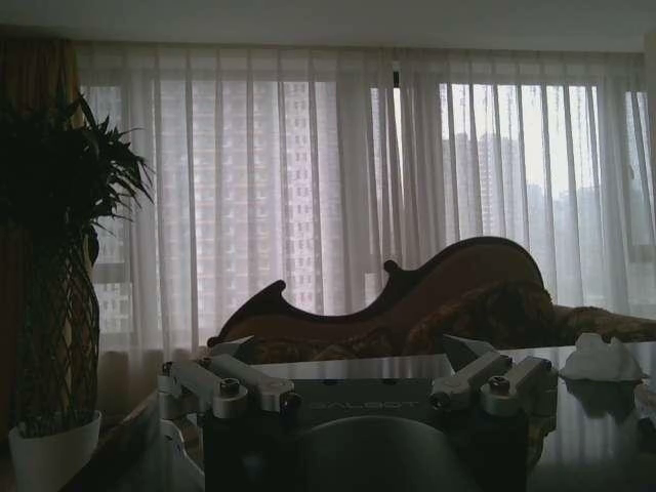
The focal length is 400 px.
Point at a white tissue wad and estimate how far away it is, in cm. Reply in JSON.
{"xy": [596, 361], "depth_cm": 56.8}
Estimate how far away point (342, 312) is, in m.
2.52
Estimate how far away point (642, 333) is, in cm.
135.6
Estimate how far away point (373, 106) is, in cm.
261.3
